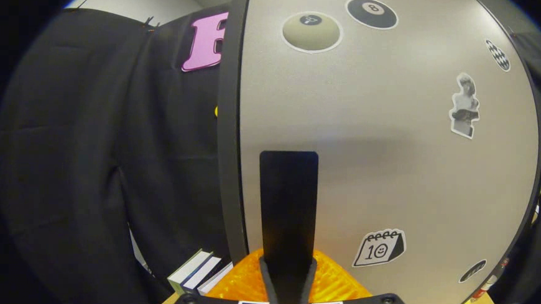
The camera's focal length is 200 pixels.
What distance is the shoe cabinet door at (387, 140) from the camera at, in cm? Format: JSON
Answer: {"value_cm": 12.0}
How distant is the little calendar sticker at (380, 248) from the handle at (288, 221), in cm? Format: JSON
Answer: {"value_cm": 9.1}
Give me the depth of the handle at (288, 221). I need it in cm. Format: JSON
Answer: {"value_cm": 10.2}
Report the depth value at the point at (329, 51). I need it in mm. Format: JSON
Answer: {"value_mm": 124}
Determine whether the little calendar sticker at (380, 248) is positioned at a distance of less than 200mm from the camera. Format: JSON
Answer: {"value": true}
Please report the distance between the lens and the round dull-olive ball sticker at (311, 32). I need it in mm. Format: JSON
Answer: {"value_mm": 125}
